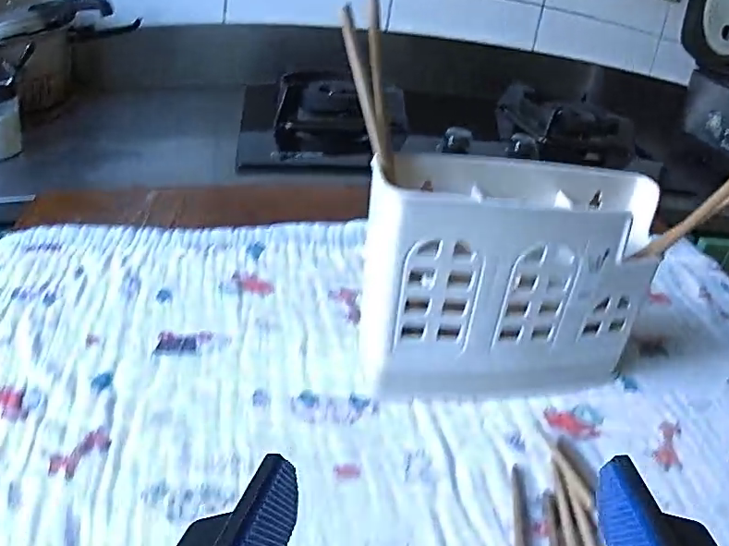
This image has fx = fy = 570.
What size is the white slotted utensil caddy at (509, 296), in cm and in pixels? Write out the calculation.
Physical size ≈ 15.8 cm
Edges: (502, 395), (519, 160)
Size in pixels = sqrt((519 - 502)^2 + (395 - 160)^2) = 236 px
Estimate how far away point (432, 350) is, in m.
0.356
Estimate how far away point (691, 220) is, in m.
0.334
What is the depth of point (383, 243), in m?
0.312
